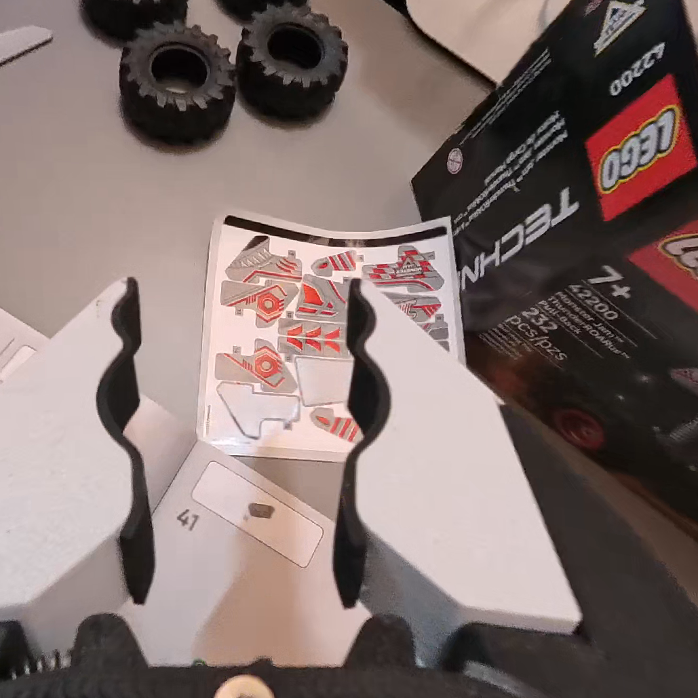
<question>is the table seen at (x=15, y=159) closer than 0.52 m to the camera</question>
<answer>yep</answer>
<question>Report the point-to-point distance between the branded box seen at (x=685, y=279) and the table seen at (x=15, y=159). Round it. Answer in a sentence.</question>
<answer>From the branded box seen at (x=685, y=279) to the table seen at (x=15, y=159) it is 0.26 m.</answer>
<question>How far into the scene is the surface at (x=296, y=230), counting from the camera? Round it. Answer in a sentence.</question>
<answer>The z-distance from the camera to the surface at (x=296, y=230) is 0.26 m.</answer>
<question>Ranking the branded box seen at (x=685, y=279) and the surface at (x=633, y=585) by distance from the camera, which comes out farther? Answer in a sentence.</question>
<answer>In this photo, of the branded box seen at (x=685, y=279) and the surface at (x=633, y=585), the more distant one is the branded box seen at (x=685, y=279).</answer>
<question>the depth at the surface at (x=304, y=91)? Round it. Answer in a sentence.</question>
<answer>From the viewpoint of this photo, the surface at (x=304, y=91) is 0.26 m away.</answer>
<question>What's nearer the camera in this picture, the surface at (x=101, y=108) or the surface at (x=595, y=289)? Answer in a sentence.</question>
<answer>For the surface at (x=101, y=108) versus the surface at (x=595, y=289), closer to the camera is the surface at (x=595, y=289).</answer>
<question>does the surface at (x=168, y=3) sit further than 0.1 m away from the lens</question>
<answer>yep</answer>
